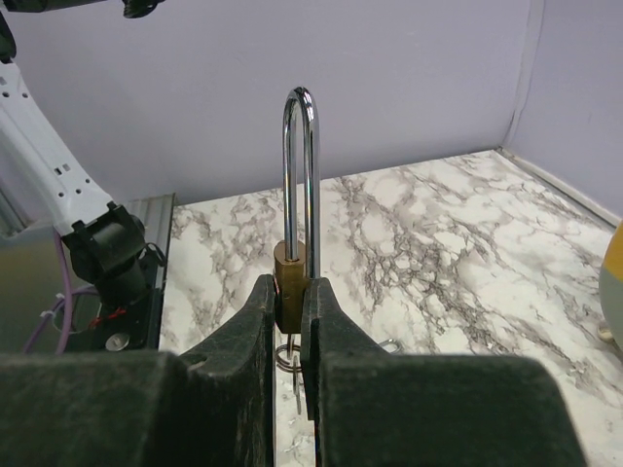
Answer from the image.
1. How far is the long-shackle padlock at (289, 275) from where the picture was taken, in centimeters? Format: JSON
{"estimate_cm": 12.7}
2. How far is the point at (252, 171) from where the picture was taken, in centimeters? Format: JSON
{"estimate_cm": 79.9}
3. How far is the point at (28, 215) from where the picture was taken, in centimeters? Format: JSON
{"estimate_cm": 73.9}
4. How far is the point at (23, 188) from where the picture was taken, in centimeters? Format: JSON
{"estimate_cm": 42.9}
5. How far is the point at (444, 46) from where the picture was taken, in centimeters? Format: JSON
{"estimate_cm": 73.0}
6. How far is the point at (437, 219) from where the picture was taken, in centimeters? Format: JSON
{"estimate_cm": 66.7}
